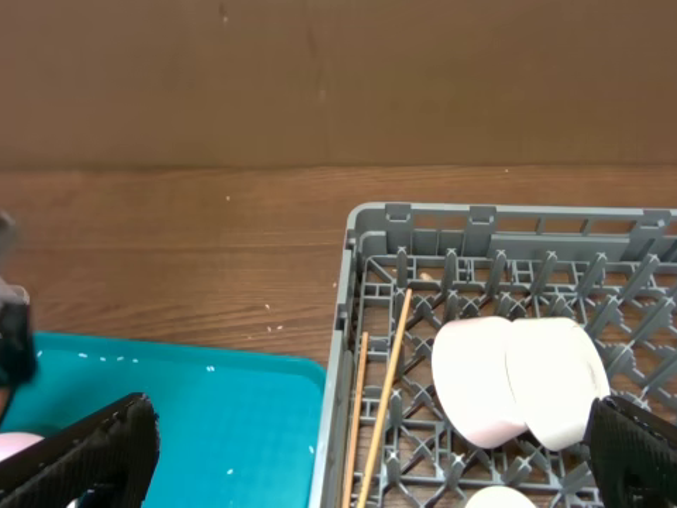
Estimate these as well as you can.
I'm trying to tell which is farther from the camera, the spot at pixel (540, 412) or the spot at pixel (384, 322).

spot at pixel (384, 322)

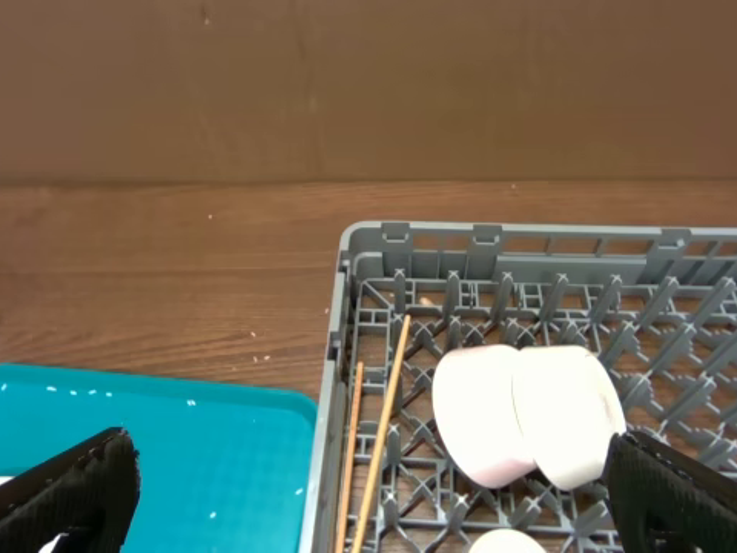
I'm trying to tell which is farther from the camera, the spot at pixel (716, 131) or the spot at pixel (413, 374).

spot at pixel (716, 131)

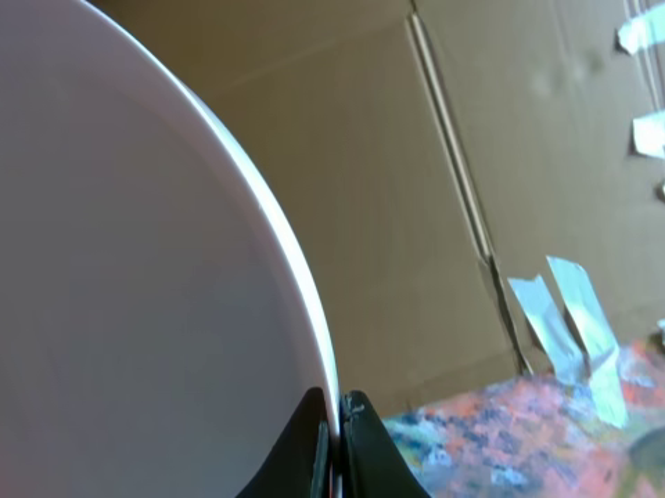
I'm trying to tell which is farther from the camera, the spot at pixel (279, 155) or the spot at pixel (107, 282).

spot at pixel (279, 155)

